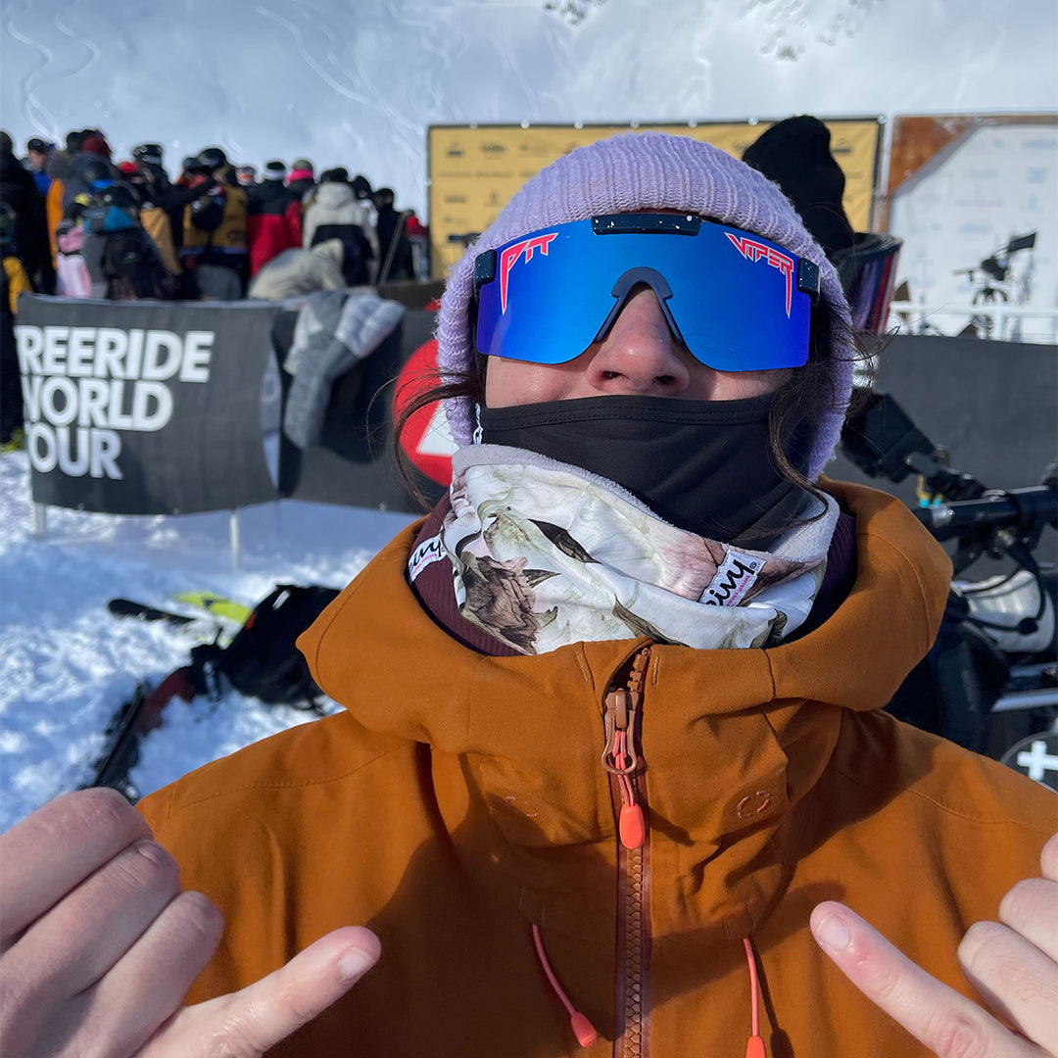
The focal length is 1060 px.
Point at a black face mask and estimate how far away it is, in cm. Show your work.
Location: (673, 457)
Edge pixels: (483, 409), (803, 492)
Span in the image = sqrt((803 - 483)^2 + (492 - 409)^2) = 331 px
True span ≈ 14.4 cm
Depth = focal length * true span / span in the image = 1060 * 14.4 / 331 = 46.1 cm
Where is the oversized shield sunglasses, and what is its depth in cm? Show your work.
Location: (659, 255)
Edge pixels: (475, 287), (818, 293)
Span in the image = sqrt((818 - 475)^2 + (293 - 287)^2) = 343 px
True span ≈ 15.6 cm
Depth = focal length * true span / span in the image = 1060 * 15.6 / 343 = 48.2 cm
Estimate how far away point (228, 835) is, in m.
0.422
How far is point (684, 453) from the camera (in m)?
0.460
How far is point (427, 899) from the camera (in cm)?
42.2
